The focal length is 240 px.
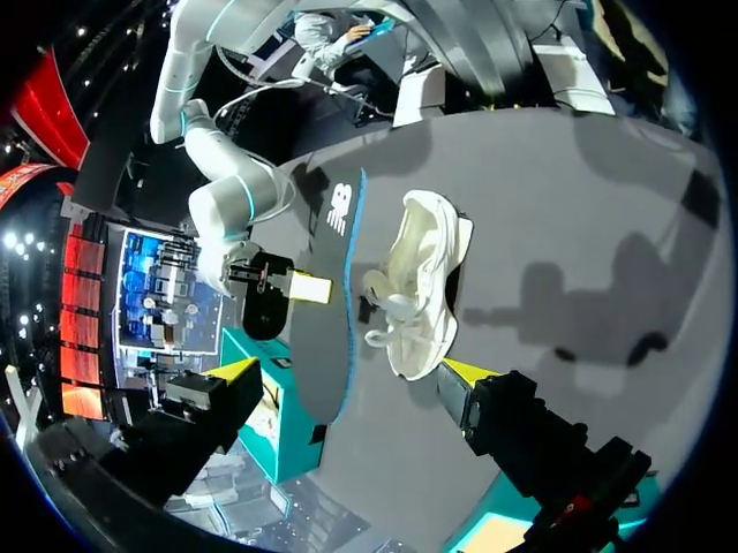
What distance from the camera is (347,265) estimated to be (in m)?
0.215

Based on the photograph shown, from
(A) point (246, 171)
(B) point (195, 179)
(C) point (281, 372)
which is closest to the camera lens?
(A) point (246, 171)

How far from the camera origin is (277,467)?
39.7 centimetres

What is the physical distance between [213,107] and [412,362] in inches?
110.18

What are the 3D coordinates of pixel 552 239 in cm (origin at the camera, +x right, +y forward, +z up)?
(28.7, 27.9, 5.5)

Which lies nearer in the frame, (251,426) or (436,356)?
(436,356)

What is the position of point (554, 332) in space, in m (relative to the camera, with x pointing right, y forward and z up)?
(0.276, 0.261, -0.081)

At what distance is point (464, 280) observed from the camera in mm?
370

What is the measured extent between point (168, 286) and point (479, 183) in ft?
18.450

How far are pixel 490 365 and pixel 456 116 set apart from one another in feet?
1.580

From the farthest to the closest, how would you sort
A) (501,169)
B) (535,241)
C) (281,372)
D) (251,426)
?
(251,426) → (281,372) → (501,169) → (535,241)

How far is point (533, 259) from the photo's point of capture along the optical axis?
0.298 metres

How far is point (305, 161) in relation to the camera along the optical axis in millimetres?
750

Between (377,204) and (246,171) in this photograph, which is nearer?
(246,171)

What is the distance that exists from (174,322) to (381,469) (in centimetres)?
541.2

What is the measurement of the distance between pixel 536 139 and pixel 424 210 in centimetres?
26.5

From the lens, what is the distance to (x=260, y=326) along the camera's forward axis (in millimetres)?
289

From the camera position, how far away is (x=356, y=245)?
53.3 cm

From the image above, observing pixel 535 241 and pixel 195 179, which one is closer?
pixel 535 241

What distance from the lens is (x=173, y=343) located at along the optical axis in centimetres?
394.1

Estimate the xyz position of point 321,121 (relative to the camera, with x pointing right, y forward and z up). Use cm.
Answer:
(-40.7, 213.0, 158.8)

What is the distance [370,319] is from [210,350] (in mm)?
4099

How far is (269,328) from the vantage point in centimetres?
29.8
